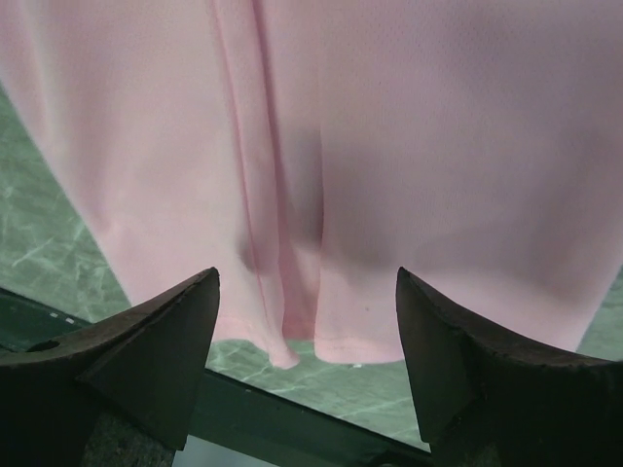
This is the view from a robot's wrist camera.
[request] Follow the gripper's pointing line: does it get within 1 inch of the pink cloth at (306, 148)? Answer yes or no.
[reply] no
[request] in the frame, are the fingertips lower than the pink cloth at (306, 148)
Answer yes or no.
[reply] yes
